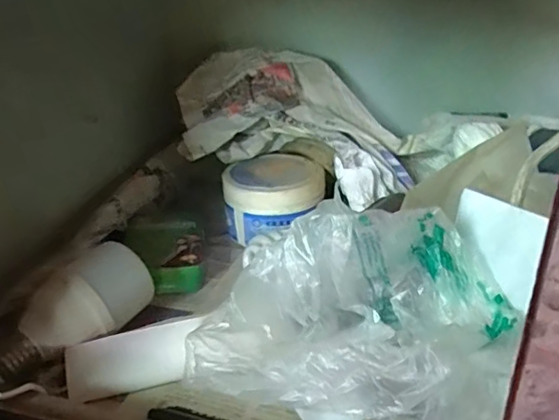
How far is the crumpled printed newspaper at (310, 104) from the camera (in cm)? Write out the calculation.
Opposite edges: (179, 104), (410, 176)
True span ≈ 23.4 cm
Span in pixels = √((410 - 179)² + (176 - 104)²) = 242 px
Focal length ≈ 510 px
Depth = focal length · true span / span in pixels = 510 · 23.4 / 242 = 49.3 cm
